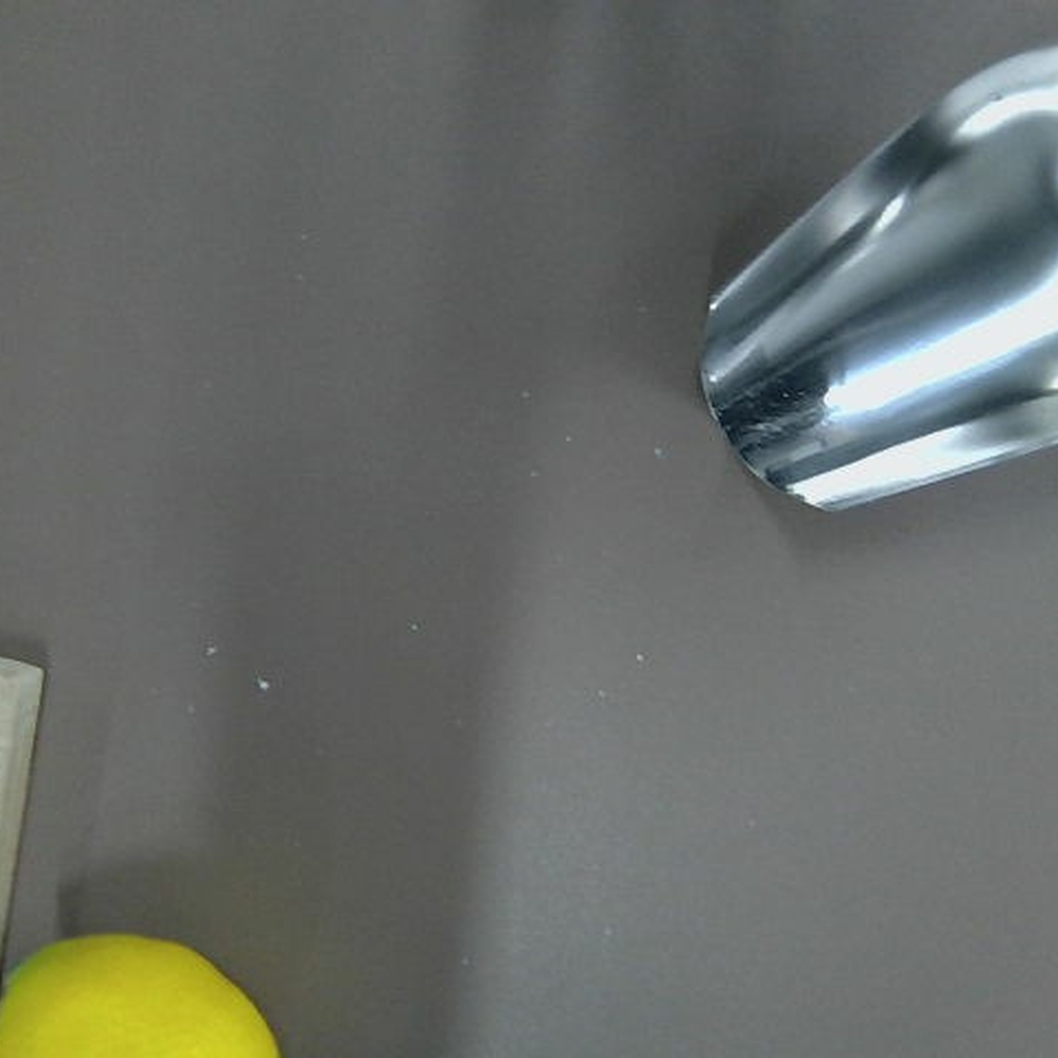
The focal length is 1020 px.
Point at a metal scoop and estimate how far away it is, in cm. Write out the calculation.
Location: (1030, 265)
Endpoints: (928, 114), (1046, 444)
Size in the image = √((1046 - 928)² + (444 - 114)²) = 350 px
True size ≈ 9.5 cm
Distance from the camera = focal length · true size / size in the image = 1020 · 9.5 / 350 = 27.7 cm
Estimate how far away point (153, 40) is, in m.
0.315
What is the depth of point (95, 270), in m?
0.320
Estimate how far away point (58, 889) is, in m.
0.334
